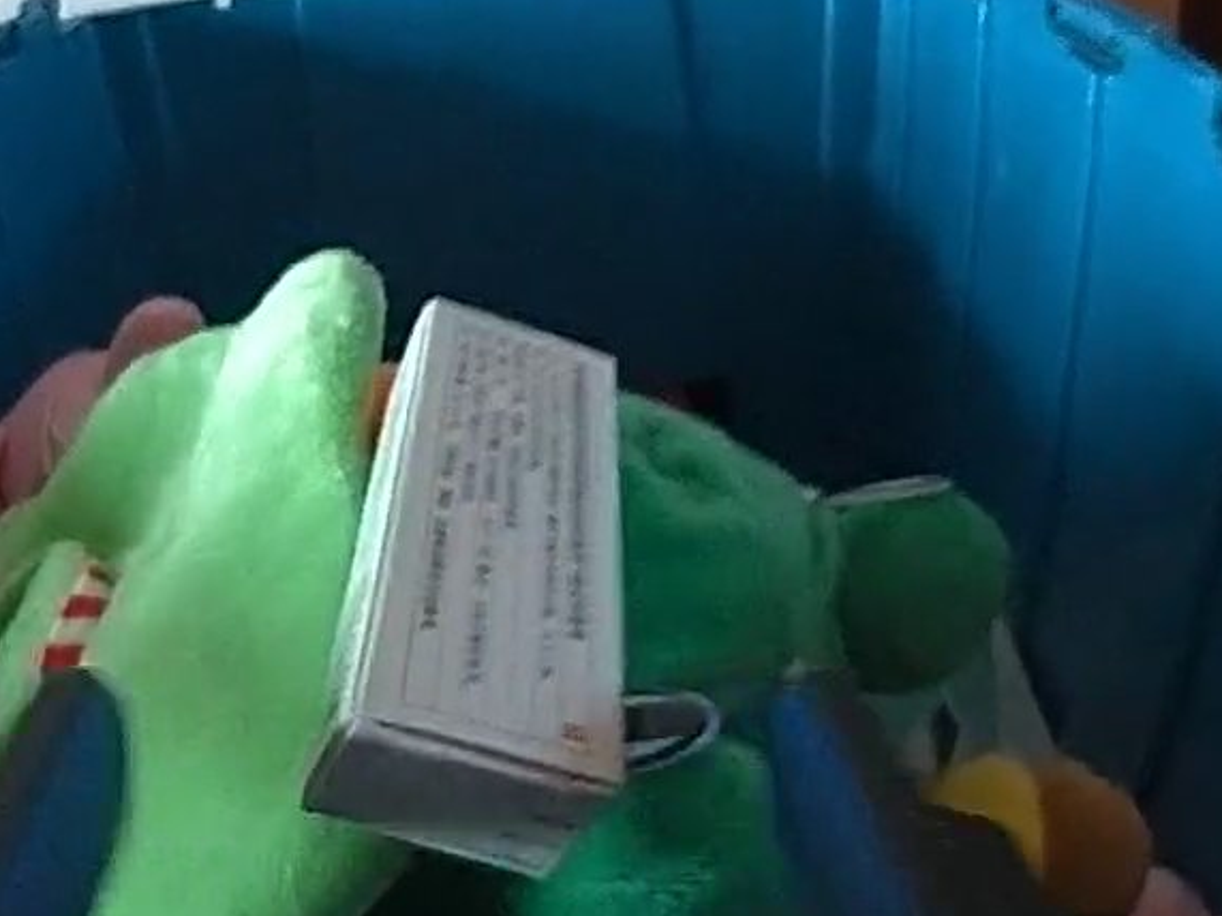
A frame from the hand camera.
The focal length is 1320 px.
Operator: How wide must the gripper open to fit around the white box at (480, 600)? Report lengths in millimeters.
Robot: 27 mm
